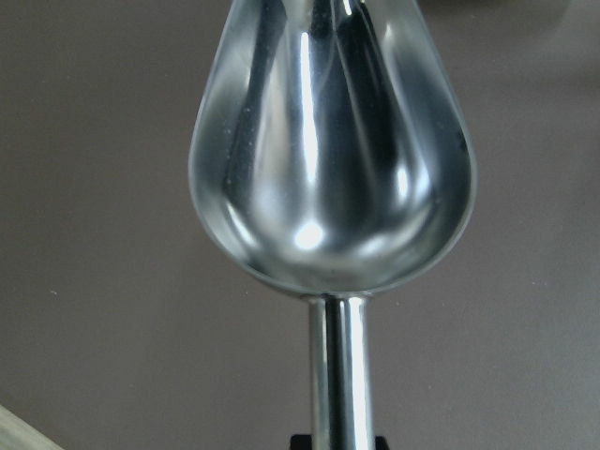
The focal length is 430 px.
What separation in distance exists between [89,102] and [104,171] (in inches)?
2.50

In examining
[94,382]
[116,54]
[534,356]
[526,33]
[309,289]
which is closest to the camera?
[309,289]

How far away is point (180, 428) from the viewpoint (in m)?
0.31

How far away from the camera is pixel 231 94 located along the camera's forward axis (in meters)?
0.18

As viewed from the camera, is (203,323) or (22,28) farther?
(22,28)

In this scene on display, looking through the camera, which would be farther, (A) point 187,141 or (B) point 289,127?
(A) point 187,141

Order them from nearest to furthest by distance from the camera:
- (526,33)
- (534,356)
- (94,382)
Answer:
(534,356), (94,382), (526,33)

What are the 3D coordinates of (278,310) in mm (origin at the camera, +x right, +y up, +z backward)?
(-17, -65, -322)

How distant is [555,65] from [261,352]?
31.7cm

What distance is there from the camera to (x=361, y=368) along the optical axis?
0.426 feet

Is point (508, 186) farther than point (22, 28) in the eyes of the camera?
No

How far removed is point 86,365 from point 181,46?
26.8 cm

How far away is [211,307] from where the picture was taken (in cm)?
32.7

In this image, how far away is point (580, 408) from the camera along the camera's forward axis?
29.4 cm

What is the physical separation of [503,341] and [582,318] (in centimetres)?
5.8

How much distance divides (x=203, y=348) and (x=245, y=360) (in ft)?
0.11

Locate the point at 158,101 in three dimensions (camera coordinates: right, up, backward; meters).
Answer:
(-0.119, 0.102, -0.361)

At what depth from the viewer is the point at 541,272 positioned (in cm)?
31.2

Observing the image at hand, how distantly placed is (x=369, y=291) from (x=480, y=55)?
0.27 metres

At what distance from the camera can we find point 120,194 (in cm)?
34.9

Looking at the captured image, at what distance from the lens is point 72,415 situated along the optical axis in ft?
1.05

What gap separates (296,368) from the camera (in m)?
0.31

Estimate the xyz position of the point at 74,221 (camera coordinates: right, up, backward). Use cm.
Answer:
(-18.2, 0.2, -34.9)
